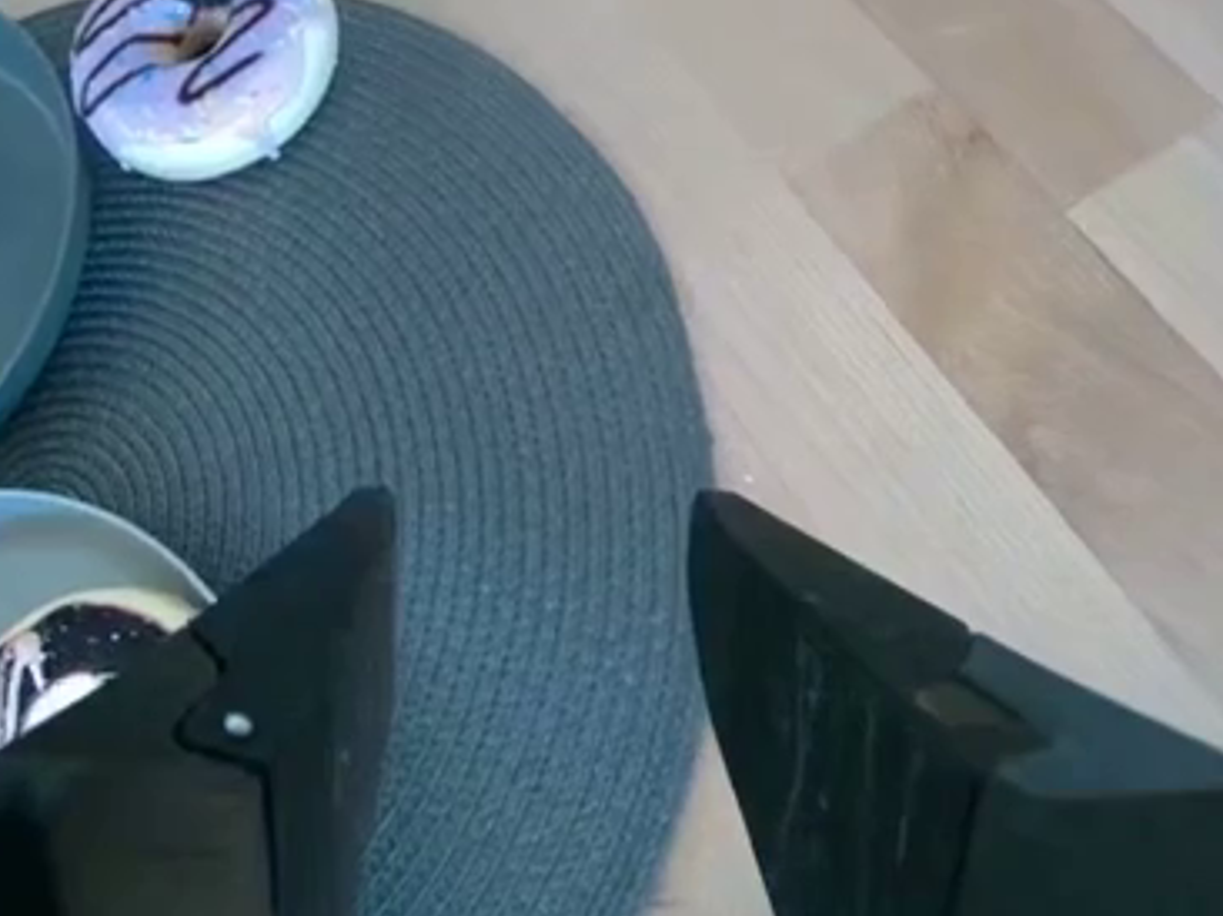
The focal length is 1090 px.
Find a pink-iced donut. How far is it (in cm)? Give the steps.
Pixel: (195, 101)
Opposite edges: (89, 119), (333, 1)
Size in the image = √((333 − 89)² + (119 − 1)²) = 271 px
True size ≈ 7.9 cm
Depth = focal length × true size ÷ size in the image = 1090 × 7.9 ÷ 271 = 31.8 cm
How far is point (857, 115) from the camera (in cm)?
28.6
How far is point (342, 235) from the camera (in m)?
0.313
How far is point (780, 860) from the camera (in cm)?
8.6
